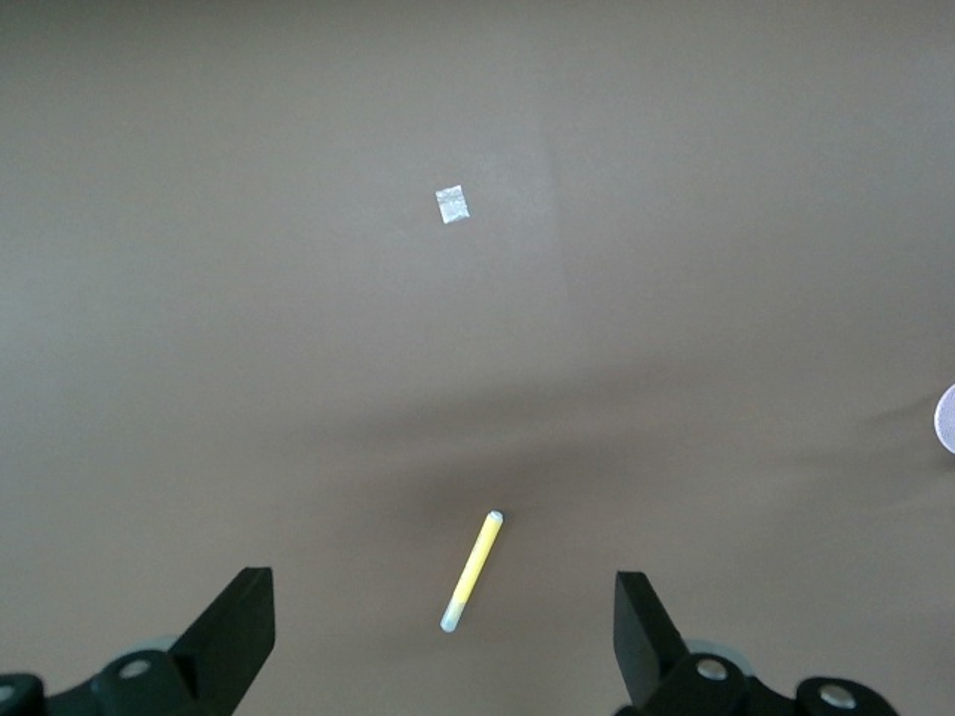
So how far away from us is the small white scrap at x=452, y=205 in this picture?

524 mm.

Vertically, in the tool's frame, how far is it from the tool tip's line to the small white scrap at x=452, y=205?

174 mm up.

